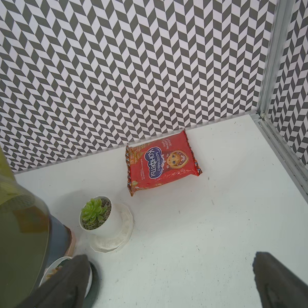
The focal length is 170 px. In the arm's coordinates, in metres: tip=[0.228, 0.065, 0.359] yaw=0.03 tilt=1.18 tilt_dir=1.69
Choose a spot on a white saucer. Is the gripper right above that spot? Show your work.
White saucer: pixel (122, 234)
Going straight down, the gripper lands at: (194, 302)
Gap right in the image ≈ -0.173 m
Gap up in the image ≈ 0.136 m
Image right, in the arm's axes = (cos(yaw), sin(yaw)) = (cos(0.03), sin(0.03)) = (1.000, 0.030)
Image up, in the arm's axes = (-sin(yaw), cos(yaw)) = (-0.030, 1.000)
Move = gap right × image right + gap up × image up = -0.173 × (1.000, 0.030) + 0.136 × (-0.030, 1.000) = (-0.177, 0.131) m
Goal = tip + move = (0.228, 0.065) + (-0.177, 0.131) = (0.051, 0.196) m
Length of the move = √((-0.177)² + 0.131²) = 0.220 m
Lined up (within 0.02 m)? 0.220 ≥ 0.02, so no
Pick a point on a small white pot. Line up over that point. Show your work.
Small white pot: pixel (106, 225)
Going straight down, the gripper lands at: (194, 302)
Gap right in the image ≈ -0.191 m
Gap up in the image ≈ 0.137 m
Image right, in the arm's axes = (cos(yaw), sin(yaw)) = (cos(0.03), sin(0.03)) = (1.000, 0.030)
Image up, in the arm's axes = (-sin(yaw), cos(yaw)) = (-0.030, 1.000)
Move = gap right × image right + gap up × image up = -0.191 × (1.000, 0.030) + 0.137 × (-0.030, 1.000) = (-0.195, 0.131) m
Goal = tip + move = (0.228, 0.065) + (-0.195, 0.131) = (0.033, 0.196) m
Length of the move = √((-0.195)² + 0.131²) = 0.235 m
Lined up already (within 0.02 m)? 0.235 ≥ 0.02, so no
